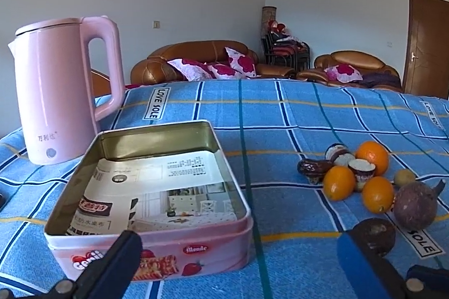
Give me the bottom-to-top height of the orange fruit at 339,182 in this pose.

2.7 centimeters

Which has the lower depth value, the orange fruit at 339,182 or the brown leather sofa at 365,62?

The orange fruit

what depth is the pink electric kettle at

29.7 centimeters

